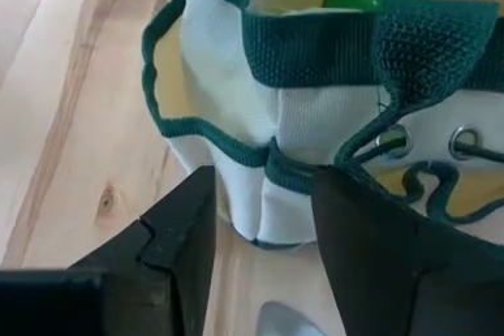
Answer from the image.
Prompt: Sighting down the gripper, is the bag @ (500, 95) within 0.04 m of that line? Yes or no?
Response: No

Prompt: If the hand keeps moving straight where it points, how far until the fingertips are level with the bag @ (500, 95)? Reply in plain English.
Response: Along where the gripper points, the separation between its tips and the bag @ (500, 95) is 0.5 in.

